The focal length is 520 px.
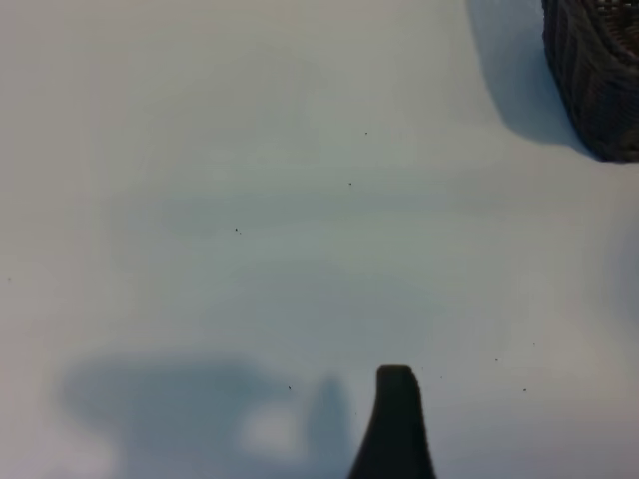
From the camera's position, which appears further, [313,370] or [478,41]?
[478,41]

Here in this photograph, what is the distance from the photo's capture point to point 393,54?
437 mm

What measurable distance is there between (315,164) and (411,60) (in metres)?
0.132

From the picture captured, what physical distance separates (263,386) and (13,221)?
0.214m

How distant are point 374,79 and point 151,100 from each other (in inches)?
7.13

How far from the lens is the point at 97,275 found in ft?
1.132

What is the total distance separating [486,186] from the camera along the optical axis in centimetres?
37.4

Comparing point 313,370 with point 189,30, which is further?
point 189,30

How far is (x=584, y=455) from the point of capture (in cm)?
29.2

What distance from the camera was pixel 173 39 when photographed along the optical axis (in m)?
0.447

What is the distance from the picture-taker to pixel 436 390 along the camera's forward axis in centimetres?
30.8

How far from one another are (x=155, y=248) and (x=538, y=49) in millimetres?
348

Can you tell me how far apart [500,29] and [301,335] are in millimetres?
318

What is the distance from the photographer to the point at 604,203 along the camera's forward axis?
0.367 m

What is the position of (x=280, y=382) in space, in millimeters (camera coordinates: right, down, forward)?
(-28, 94, 312)

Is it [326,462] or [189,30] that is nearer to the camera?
[326,462]

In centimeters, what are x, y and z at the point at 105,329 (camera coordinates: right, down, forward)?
(-13.9, 6.6, 32.8)

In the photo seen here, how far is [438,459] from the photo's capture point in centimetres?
29.3

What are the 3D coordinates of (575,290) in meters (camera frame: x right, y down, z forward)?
(0.162, 0.042, 0.337)

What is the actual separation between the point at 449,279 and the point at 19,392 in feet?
0.897

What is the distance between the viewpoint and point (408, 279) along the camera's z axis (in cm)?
34.1
